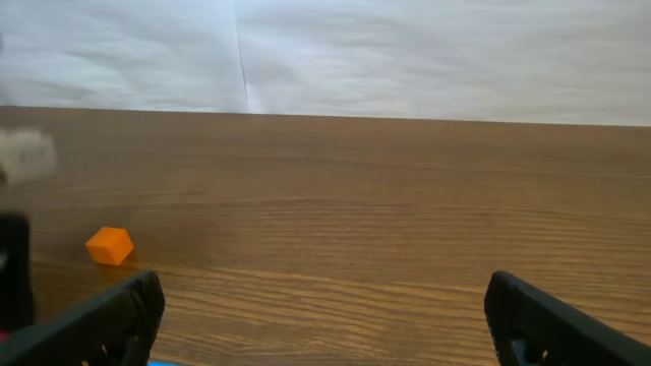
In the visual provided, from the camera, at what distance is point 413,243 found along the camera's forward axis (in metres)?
0.356

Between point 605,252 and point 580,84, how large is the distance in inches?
13.55

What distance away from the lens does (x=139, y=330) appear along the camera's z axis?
0.089 m

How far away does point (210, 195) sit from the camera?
0.431 meters

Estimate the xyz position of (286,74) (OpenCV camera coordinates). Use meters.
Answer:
(-0.068, -0.202, 0.599)

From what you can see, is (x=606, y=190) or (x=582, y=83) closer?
(x=606, y=190)

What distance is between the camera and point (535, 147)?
52.6 centimetres

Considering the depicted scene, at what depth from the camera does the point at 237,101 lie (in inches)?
25.10

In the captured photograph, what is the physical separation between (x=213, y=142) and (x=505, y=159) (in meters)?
0.461

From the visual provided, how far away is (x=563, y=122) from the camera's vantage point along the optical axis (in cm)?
58.9

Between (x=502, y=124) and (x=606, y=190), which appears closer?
(x=606, y=190)

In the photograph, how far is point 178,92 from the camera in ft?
2.103

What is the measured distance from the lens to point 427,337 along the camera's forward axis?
26.7cm

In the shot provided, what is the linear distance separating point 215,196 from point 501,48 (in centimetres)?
49.9

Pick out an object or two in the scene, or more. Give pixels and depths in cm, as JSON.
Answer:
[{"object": "small orange cube", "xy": [108, 245], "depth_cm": 32.2}]

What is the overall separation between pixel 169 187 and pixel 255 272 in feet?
0.674

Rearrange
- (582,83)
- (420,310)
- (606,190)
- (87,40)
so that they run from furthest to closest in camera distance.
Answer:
(87,40) > (582,83) > (606,190) > (420,310)

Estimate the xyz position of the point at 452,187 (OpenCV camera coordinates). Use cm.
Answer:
(17.0, 0.1, 44.1)
